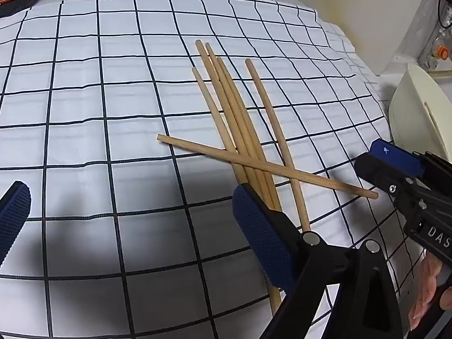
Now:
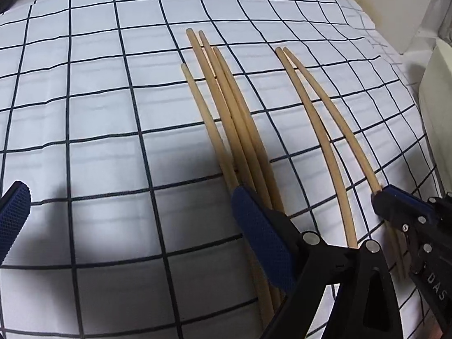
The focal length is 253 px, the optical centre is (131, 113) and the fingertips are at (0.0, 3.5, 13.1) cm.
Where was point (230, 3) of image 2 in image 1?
[231, 22]
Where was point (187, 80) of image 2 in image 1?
[197, 80]
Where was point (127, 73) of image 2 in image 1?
[149, 70]
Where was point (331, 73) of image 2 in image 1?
[310, 86]
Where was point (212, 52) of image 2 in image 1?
[216, 61]
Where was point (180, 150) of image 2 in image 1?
[193, 132]
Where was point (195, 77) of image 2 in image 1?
[203, 78]
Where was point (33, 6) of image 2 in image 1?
[62, 5]
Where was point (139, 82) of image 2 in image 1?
[159, 79]
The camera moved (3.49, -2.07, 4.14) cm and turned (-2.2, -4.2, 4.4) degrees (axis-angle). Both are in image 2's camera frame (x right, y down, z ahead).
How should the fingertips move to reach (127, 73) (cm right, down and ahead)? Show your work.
In image 1: (149, 70)
Lens distortion: small
Without the rotation = (149, 70) rotated by (2.2, 4.2, -4.4) degrees = (164, 58)
Parallax in x = 164 − 127 = 37 px
Pixels from centre = 164 − 131 = 33 px
Depth = (focal length × move right − pixels from centre × move ahead) / parallax = (253 × 3.49 − 33 × 4.14) / 37 = (882.97 − 136.62) / 37 = 746.35 / 37 = 20.2 cm
Right of the camera = (x − centre x) × depth / focal length = (127 − 131) × 20.2 / 253 = -0.3 cm
Down from the camera = (y − centre y) × depth / focal length = (73 − 113) × 20.2 / 253 = -3.2 cm
From the fingertips = (right, down, depth) − fingertips = (-0.3, -3.2, 20.2) − (0.0, 3.5, 13.1) = (-0.3, -6.7, 7.1) cm
Between the fingers? no
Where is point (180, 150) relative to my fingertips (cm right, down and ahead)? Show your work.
In image 1: (193, 132)
Lens distortion: small
Without the rotation = (193, 132) rotated by (2.2, 4.2, -4.4) degrees = (214, 117)
Parallax in x = 214 − 180 = 34 px
Pixels from centre = 214 − 131 = 83 px
Depth = (focal length × move right − pixels from centre × move ahead) / parallax = (253 × 3.49 − 83 × 4.14) / 34 = (882.97 − 343.62) / 34 = 539.35 / 34 = 15.9 cm
Right of the camera = (x − centre x) × depth / focal length = (180 − 131) × 15.9 / 253 = 3.1 cm
Down from the camera = (y − centre y) × depth / focal length = (150 − 113) × 15.9 / 253 = 2.3 cm
From the fingertips = (right, down, depth) − fingertips = (3.1, 2.3, 15.9) − (0.0, 3.5, 13.1) = (3.1, -1.2, 2.8) cm
Between the fingers? no
